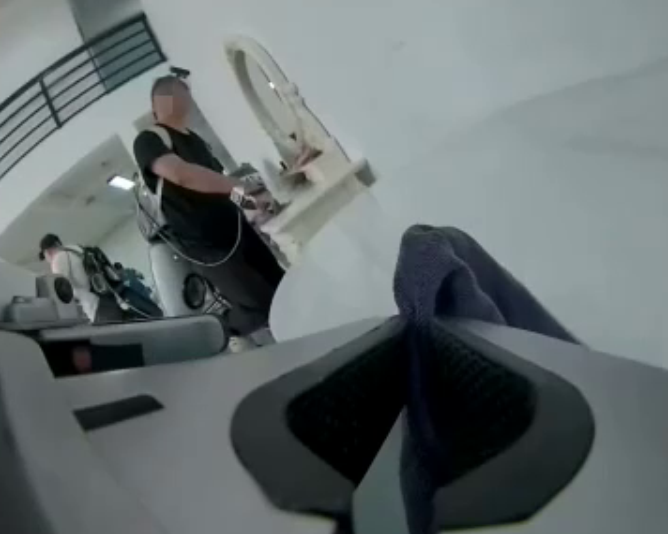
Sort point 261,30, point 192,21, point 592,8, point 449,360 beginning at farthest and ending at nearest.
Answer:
point 192,21
point 261,30
point 592,8
point 449,360

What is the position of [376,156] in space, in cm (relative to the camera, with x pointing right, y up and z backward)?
(14.7, 41.4, -101.3)

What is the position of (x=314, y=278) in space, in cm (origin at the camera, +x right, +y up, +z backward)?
(-3.2, -1.9, -49.1)

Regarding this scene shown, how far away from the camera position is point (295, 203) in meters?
1.177

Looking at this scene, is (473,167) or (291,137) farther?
(291,137)

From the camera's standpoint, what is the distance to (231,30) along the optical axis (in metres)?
1.194

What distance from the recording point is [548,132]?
0.299 meters

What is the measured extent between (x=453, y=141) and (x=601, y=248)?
19.23 inches

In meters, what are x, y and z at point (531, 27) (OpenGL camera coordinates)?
(0.335, 0.420, -0.297)

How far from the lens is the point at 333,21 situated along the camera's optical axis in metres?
0.659

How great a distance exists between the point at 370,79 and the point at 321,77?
279 mm

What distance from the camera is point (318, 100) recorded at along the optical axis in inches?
40.95

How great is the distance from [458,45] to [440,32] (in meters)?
0.056

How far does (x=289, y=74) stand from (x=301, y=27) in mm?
290

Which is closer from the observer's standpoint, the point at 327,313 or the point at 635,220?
the point at 635,220

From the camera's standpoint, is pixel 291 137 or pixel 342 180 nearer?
pixel 342 180

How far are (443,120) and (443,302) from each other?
0.701 meters

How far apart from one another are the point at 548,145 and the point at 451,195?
16.1 centimetres

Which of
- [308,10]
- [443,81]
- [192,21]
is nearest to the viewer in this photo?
[443,81]

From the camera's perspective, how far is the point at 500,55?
15.25 inches

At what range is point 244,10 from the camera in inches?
38.01

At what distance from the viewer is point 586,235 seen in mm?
173

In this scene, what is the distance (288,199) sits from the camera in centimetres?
130.7
